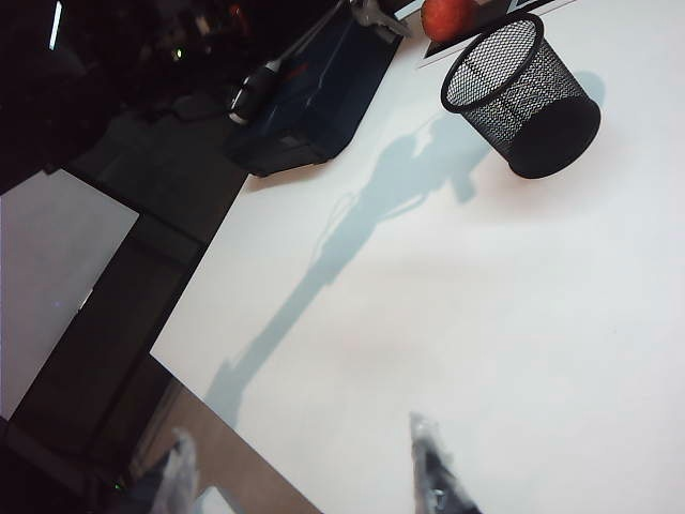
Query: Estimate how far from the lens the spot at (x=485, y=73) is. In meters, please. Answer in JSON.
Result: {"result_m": 0.417}
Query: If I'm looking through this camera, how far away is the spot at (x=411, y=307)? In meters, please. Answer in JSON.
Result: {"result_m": 0.457}
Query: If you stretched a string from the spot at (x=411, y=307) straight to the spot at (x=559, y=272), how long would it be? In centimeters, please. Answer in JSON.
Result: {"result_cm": 14.4}
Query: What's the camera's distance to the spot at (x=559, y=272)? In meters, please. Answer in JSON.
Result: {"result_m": 0.354}
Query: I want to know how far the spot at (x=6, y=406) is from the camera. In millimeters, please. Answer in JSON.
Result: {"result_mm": 2293}
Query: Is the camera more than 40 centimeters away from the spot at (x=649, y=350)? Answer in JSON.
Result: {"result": false}
